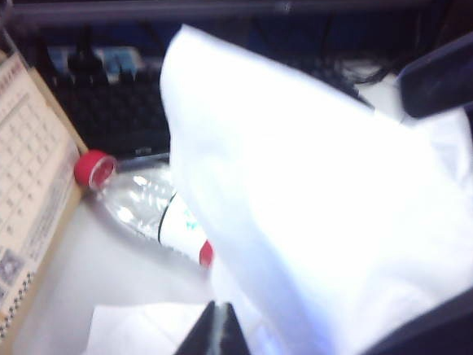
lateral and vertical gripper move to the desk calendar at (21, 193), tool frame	left by 15.4 centimetres; down by 6.5 centimetres
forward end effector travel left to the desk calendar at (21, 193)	14.7 centimetres
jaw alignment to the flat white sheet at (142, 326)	left by 7.3 centimetres; down by 15.3 centimetres
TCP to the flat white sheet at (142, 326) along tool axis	10.9 centimetres
